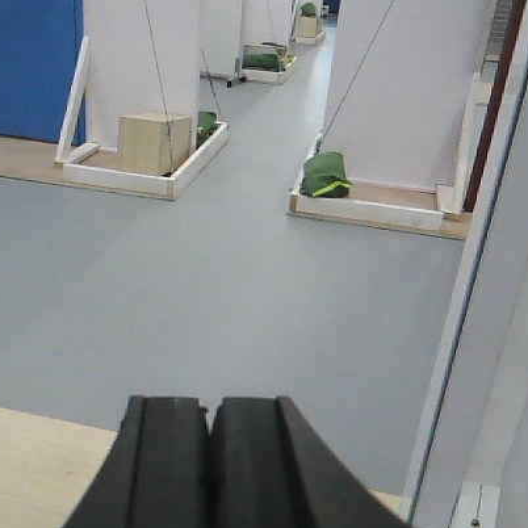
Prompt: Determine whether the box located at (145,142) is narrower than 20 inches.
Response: yes

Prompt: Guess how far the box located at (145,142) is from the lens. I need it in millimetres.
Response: 2850

